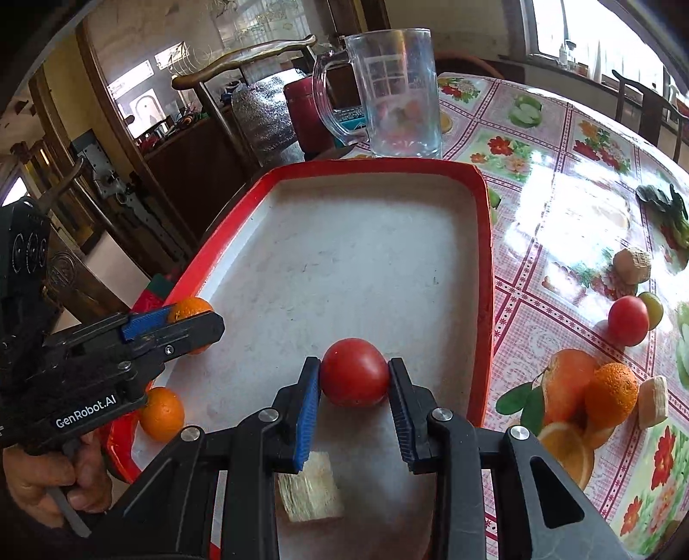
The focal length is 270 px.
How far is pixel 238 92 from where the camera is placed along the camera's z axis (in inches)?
17.67

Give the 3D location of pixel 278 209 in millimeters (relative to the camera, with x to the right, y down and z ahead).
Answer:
(-71, -86, 246)

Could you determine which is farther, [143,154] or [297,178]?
[143,154]

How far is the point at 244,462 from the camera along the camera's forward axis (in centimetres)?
5.5

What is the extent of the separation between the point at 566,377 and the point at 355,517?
0.131m

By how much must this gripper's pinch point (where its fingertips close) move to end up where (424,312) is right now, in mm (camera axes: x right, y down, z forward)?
(41, -28, 19)

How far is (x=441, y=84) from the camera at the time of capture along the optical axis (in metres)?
0.291

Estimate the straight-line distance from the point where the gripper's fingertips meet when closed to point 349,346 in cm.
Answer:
2.1

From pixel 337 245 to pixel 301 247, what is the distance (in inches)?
1.19

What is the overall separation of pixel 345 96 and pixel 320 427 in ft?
4.783

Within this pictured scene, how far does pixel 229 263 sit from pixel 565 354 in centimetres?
25.7

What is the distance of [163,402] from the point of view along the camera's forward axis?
0.390ft

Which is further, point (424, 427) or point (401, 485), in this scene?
point (401, 485)

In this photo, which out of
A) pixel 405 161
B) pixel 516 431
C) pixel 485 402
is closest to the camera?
pixel 516 431

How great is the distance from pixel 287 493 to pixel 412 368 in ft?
0.282

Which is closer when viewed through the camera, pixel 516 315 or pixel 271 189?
pixel 516 315

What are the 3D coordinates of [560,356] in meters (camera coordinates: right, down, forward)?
(0.119, 0.034, 0.113)

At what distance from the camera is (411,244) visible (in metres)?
0.181

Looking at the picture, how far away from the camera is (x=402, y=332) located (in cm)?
14.4

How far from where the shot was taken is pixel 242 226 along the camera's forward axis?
0.736ft

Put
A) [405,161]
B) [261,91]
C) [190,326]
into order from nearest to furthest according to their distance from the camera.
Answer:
[190,326]
[405,161]
[261,91]

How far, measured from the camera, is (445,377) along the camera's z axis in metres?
0.124

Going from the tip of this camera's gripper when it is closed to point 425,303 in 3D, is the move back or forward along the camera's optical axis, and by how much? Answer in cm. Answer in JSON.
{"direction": "forward", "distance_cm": 2.3}

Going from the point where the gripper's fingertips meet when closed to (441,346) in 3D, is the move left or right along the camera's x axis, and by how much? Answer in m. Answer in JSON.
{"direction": "right", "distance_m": 0.047}

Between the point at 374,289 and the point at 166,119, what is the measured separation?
129.6 cm

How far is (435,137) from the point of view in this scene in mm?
223

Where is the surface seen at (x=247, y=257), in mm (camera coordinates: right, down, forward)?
(-88, -33, 213)
